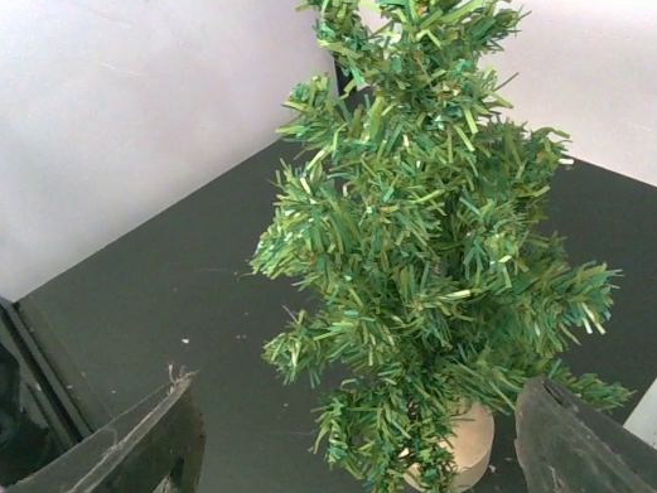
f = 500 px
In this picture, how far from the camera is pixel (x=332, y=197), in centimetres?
26.6 cm from the camera.
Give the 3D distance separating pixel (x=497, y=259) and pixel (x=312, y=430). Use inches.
The distance is about 14.3 in.
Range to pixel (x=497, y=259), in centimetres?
Looks like 19.6 cm.
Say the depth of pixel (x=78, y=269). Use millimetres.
About 726 mm from the camera.
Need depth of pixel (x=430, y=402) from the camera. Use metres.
Roughly 0.288 m.
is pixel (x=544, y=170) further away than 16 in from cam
no
